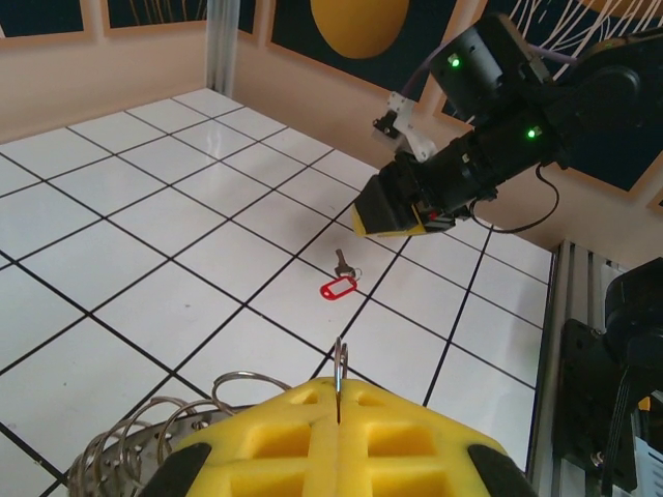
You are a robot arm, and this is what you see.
(1) How should I move, left or right, to get my gripper in line with the key at 344,269?
A) left
B) right
Solution: B
(2) My fingers vs the red tag: how far apart, left to right?
Solution: Right by 0.005 m
(3) Given the gripper's current pointing direction, how far ahead of the fingertips is the key at 344,269?
A) 0.365 m
B) 0.653 m
C) 1.168 m
Solution: A
(4) What advance is still needed to bring the fingertips level with the red tag?
A) 0.330 m
B) 0.178 m
C) 0.096 m
Solution: A
